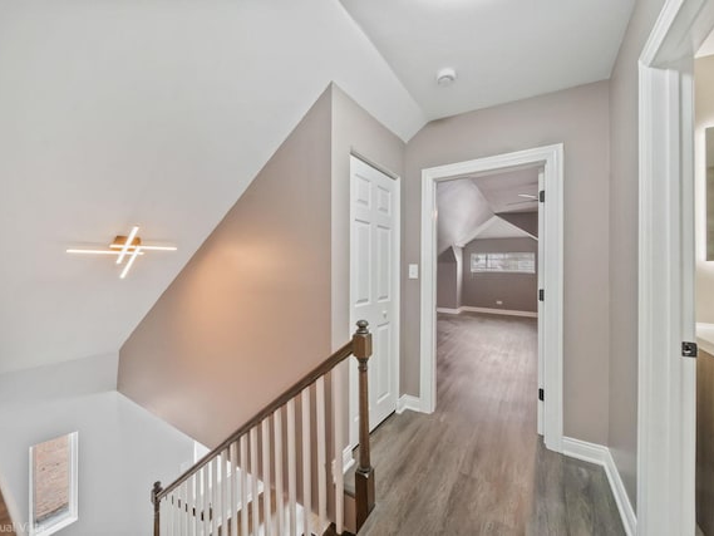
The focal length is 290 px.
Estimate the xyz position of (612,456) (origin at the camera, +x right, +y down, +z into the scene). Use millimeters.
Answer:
(1511, 1112, 1732)

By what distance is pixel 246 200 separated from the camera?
7.69ft

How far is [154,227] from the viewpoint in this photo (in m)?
2.28

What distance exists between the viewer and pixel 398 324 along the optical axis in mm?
2572

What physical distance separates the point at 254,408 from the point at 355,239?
5.10ft

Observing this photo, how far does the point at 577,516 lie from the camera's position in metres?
1.50

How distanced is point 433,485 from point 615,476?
3.34 feet

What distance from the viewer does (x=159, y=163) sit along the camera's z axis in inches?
73.2

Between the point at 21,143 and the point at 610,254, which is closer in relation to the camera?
the point at 21,143

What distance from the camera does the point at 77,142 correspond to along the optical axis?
60.9 inches

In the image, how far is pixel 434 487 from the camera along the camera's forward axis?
5.58 ft

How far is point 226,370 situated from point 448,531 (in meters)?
1.95

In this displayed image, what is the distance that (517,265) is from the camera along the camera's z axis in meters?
7.83

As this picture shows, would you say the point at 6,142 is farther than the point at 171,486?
No

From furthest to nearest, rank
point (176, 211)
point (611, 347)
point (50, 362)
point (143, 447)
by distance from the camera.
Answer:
1. point (143, 447)
2. point (50, 362)
3. point (176, 211)
4. point (611, 347)

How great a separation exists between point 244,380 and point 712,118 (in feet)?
11.2

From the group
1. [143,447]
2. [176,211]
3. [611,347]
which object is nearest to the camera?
[611,347]

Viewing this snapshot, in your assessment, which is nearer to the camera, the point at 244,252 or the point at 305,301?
the point at 305,301

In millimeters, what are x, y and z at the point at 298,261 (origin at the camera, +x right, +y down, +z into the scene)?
(-397, -42, 1968)

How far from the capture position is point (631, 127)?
144 centimetres

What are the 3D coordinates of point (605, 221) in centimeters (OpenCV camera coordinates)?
(160, -30, 189)

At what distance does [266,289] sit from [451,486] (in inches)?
67.2

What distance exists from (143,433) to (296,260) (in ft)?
13.9
